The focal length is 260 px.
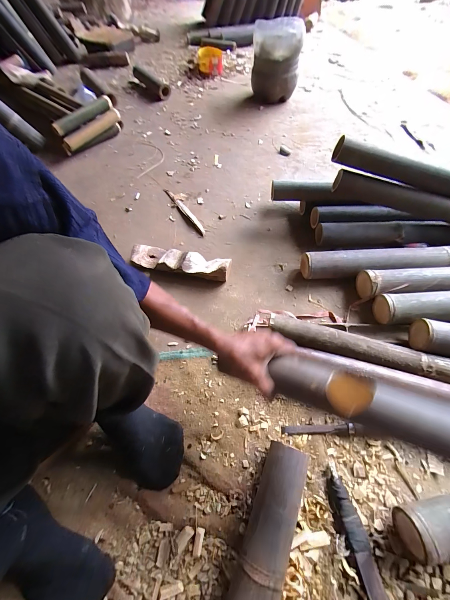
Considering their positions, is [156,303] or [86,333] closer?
[86,333]

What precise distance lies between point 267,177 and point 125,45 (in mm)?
1290

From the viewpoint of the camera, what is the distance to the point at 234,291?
738 millimetres

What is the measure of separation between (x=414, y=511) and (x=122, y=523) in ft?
1.680

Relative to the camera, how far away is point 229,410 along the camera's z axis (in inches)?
22.42

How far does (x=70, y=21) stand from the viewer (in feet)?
6.072

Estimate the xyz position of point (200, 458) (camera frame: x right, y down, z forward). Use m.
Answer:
(-0.049, 0.324, 0.523)

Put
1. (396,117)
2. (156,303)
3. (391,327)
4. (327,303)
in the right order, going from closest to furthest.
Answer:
1. (156,303)
2. (391,327)
3. (327,303)
4. (396,117)

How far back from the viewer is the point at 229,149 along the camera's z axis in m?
1.116

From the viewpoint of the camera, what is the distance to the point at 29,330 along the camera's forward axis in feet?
0.472

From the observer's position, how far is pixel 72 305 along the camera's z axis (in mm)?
153

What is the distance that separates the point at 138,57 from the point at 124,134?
2.756ft

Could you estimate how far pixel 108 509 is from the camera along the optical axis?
1.591 feet

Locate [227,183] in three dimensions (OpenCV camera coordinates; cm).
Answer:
(0.9, -46.0, 101.1)

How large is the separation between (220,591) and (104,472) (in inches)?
11.21

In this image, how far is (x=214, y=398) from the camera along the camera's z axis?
58.4 centimetres

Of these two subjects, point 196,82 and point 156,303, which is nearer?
point 156,303

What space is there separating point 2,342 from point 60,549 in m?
0.481

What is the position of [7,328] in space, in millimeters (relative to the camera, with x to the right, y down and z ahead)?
(-118, 16, 139)

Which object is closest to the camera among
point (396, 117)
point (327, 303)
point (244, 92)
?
point (327, 303)

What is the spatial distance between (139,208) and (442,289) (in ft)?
3.168

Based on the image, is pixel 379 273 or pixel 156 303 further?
pixel 379 273

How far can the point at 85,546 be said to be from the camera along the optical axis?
426 mm
